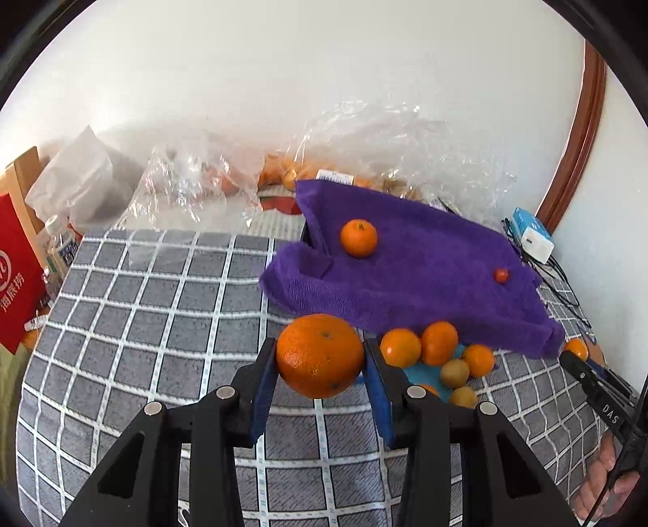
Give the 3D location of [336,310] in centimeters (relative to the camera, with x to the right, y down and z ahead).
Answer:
(1.3, 2.5, 20.6)

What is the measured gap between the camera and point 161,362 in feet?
0.520

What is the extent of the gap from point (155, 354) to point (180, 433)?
13.2 cm

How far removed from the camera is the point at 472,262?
1.039ft

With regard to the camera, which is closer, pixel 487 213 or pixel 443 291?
pixel 443 291

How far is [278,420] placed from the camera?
14.9 centimetres

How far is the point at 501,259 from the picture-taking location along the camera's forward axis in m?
0.329

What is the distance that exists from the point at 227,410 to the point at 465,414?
0.081m

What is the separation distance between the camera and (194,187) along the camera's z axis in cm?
26.9

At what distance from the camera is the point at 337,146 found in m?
0.370

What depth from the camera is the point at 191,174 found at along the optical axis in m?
0.272

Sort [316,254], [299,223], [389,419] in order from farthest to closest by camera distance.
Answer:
[299,223] > [316,254] > [389,419]

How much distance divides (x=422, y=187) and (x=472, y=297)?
20.3 cm

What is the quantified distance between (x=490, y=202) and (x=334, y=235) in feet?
1.205

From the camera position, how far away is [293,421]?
0.151m

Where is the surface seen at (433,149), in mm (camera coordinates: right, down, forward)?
(209, -242, 379)

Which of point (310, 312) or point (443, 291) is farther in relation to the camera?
point (443, 291)
